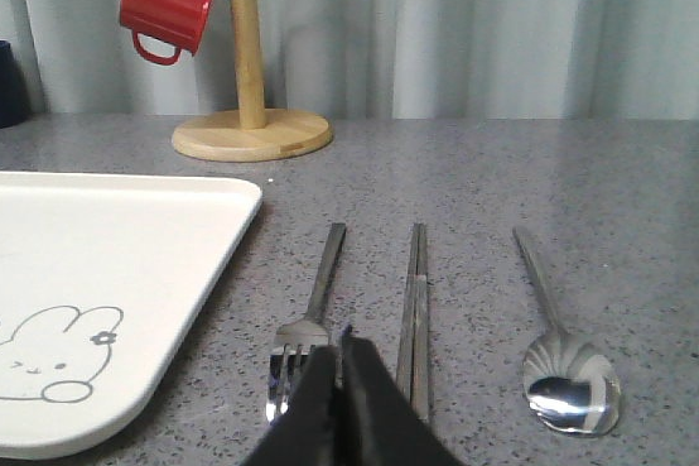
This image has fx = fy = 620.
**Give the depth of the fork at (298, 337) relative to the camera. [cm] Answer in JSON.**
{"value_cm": 26.4}

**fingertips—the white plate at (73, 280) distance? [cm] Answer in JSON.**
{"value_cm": 26.7}

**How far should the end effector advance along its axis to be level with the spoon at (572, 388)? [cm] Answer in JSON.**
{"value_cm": 11.0}

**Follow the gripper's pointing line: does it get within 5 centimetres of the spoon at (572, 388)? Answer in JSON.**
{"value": false}

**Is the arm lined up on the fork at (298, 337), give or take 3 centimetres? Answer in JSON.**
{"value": false}

